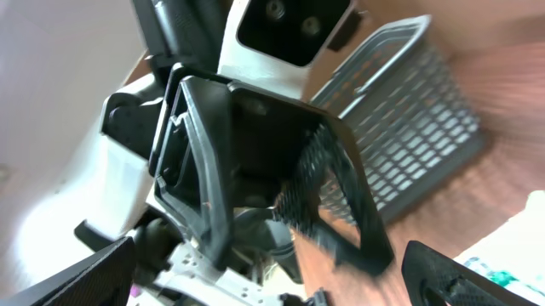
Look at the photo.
depth from camera for the point at [461, 274]
[A] 19.5 inches
[B] 5.2 inches
[C] 2.7 inches
[D] 10.0 inches
[C]
i need the depth for the point at [394, 216]
[A] 24.0 inches
[B] 36.4 inches
[A]
Find the depth of the point at [271, 82].
[A] 11.2 inches
[B] 5.5 inches
[B]
In this picture, how far from the camera is the point at [18, 280]?
[A] 103.6 inches
[B] 147.7 inches
[C] 300.0 inches
[D] 210.5 inches
[A]
Identify the one closer to the camera: the point at [444, 50] or the point at [467, 275].
[A] the point at [467, 275]
[B] the point at [444, 50]
[A]
For this image, determine the depth of the point at [71, 66].
[A] 41.0 inches
[B] 389.4 inches
[C] 183.9 inches
[D] 86.8 inches
[D]
What distance separates the point at [444, 50] from the point at [18, 280]?
[A] 79.1 inches
[B] 149.4 inches
[B]
